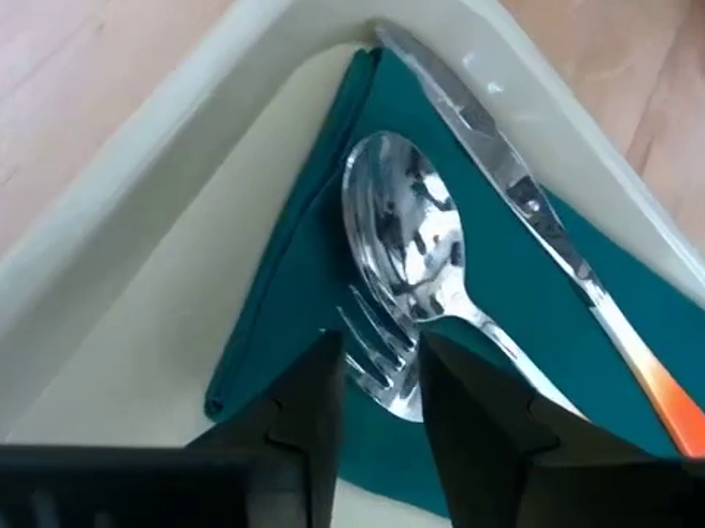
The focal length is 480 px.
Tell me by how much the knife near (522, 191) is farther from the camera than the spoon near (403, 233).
37 mm.
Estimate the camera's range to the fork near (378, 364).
143 mm.
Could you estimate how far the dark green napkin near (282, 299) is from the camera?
131 mm.
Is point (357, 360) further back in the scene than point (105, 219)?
Yes.
